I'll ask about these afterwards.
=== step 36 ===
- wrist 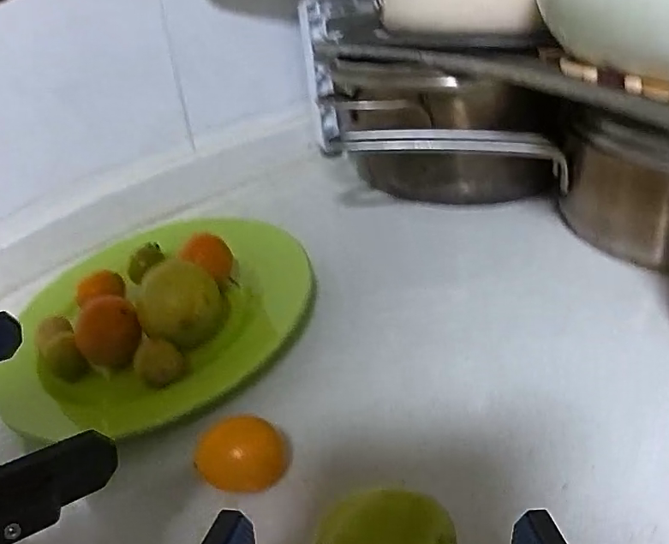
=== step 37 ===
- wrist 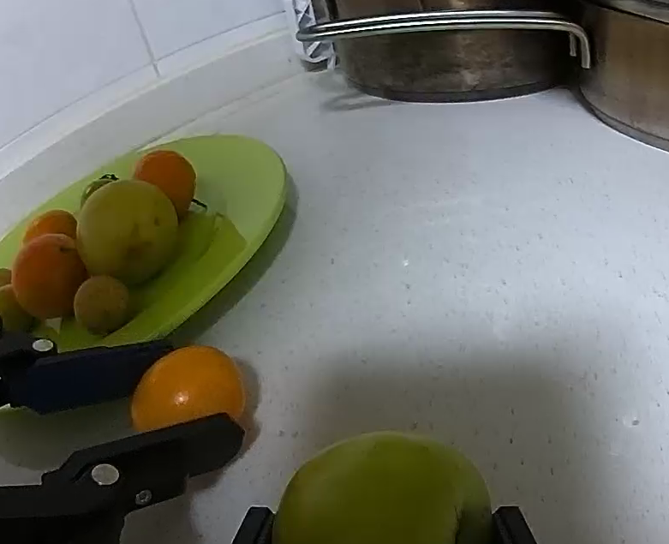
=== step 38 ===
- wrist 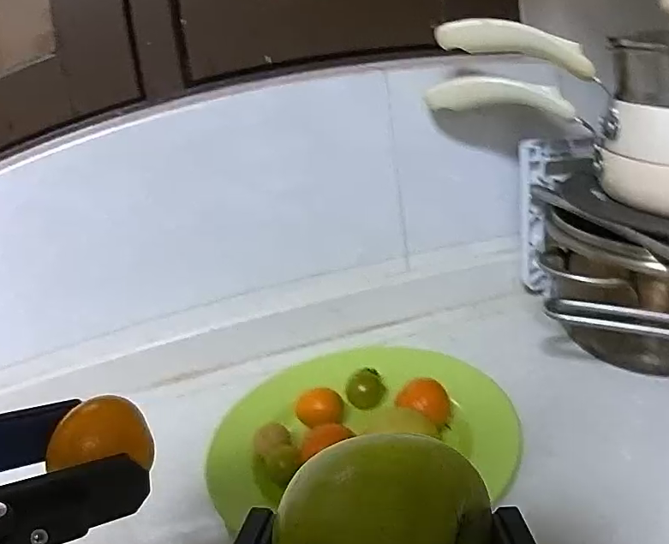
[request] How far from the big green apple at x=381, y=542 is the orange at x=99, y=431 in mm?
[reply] 95 millimeters
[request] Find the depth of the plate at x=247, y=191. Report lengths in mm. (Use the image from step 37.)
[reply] 266 millimeters
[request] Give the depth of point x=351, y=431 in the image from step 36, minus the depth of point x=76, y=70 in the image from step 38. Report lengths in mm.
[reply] -219 millimeters
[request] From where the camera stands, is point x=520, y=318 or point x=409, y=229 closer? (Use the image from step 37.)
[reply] point x=520, y=318
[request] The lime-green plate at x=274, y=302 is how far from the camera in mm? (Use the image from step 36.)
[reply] 309 millimeters
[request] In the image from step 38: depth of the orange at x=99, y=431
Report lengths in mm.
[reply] 138 millimeters
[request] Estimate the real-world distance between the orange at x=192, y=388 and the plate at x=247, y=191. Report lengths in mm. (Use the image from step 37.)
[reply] 138 millimeters
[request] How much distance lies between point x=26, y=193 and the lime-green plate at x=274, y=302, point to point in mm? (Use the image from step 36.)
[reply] 283 millimeters
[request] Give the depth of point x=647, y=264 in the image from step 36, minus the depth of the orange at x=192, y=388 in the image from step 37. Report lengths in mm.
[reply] 163 millimeters
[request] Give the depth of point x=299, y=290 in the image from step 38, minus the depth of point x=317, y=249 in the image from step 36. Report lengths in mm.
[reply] 129 millimeters
